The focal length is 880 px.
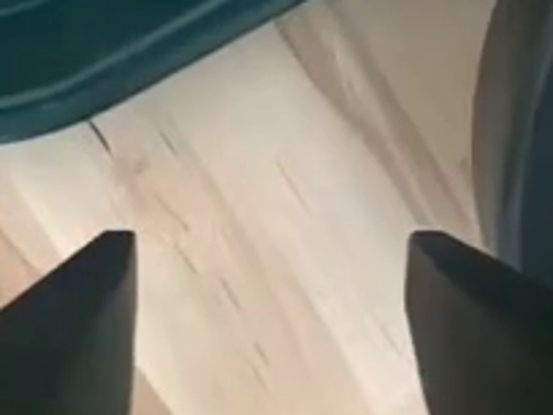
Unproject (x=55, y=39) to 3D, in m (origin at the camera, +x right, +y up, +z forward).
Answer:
(-0.043, 0.032, 0.164)

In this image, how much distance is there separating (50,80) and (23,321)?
9.0cm

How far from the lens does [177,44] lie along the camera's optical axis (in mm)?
157

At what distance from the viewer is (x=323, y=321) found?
0.210 metres

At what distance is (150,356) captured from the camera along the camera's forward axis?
21.0cm

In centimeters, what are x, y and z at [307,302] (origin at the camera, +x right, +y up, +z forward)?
(0.7, -2.1, 20.8)

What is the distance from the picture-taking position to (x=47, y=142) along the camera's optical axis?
0.186 meters

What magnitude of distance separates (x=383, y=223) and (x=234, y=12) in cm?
6.7

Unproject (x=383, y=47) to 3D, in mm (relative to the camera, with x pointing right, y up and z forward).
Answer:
(22, 34, 185)

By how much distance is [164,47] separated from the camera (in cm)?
15.7

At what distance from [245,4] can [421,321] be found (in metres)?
0.074

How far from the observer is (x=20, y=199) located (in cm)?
19.1

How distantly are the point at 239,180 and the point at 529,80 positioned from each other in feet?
0.295

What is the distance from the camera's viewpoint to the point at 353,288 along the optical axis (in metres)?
0.207

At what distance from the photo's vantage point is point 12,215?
0.631ft

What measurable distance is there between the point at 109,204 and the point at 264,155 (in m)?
0.036

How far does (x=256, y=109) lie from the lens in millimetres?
188
